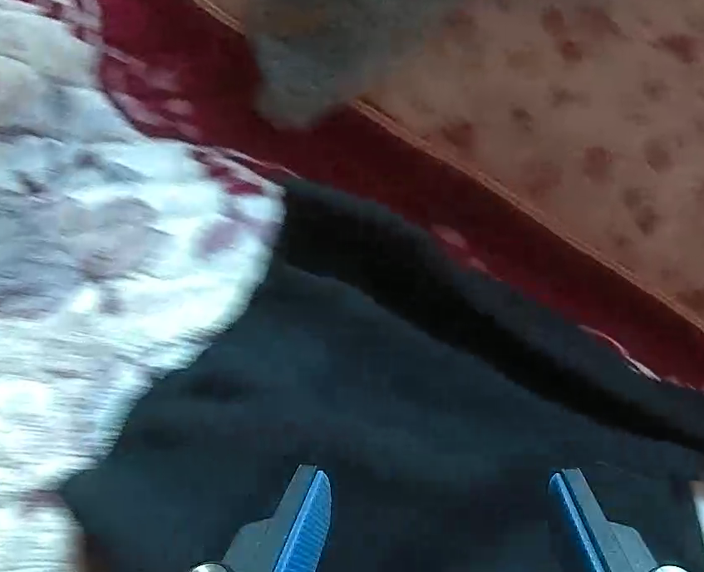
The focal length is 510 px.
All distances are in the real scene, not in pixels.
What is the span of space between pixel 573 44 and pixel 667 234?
185mm

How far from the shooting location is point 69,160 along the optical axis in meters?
0.31

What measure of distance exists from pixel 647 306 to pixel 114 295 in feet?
1.33

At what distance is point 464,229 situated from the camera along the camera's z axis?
39.5 centimetres

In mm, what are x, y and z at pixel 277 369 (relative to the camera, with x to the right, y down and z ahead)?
(-30, 32, 201)

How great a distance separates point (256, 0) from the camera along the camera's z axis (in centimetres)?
38.5

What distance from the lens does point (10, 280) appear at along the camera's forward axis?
226mm

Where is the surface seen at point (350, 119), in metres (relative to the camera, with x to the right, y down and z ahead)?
(-0.005, -0.134, 0.399)

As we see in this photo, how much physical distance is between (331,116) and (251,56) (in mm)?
89

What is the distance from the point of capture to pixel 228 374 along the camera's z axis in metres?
0.19

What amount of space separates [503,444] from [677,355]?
0.908 ft

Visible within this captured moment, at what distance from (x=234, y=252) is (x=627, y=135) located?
32.7 centimetres

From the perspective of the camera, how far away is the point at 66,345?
208 mm

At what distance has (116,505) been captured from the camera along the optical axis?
0.472ft

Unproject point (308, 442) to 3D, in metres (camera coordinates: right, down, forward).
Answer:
(-0.016, 0.055, 0.177)

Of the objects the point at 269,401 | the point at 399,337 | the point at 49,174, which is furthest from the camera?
the point at 49,174

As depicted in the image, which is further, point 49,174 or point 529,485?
point 49,174

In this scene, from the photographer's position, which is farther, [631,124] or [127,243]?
[631,124]

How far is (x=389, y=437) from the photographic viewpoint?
7.56 inches

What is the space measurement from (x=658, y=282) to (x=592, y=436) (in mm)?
239

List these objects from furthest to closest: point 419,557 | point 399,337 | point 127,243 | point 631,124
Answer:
point 631,124 > point 127,243 > point 399,337 > point 419,557

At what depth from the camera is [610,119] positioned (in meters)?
0.38
